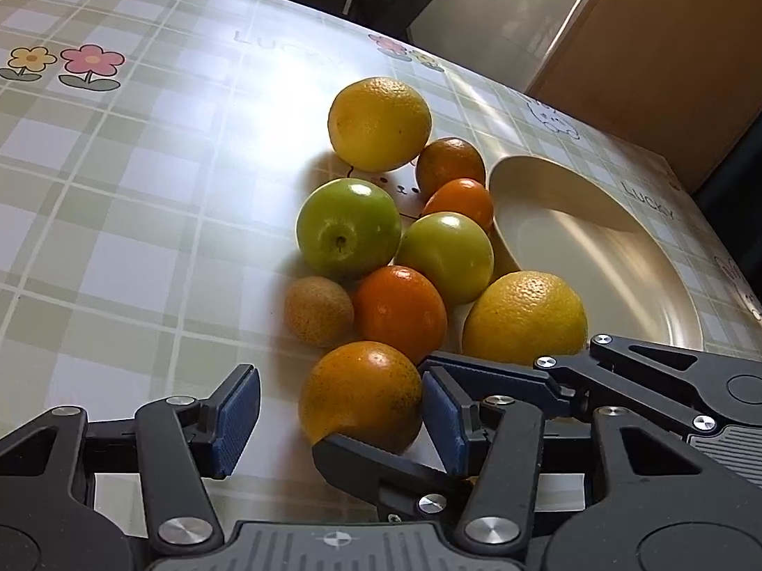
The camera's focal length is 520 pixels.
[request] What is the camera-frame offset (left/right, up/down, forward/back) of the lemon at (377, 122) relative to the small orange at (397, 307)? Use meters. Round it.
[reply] left 0.00 meters, then up 0.09 meters, then forward 0.07 meters
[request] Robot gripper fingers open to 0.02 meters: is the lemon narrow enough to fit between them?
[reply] no
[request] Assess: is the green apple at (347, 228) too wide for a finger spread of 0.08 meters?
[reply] no
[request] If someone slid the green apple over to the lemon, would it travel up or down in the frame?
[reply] up
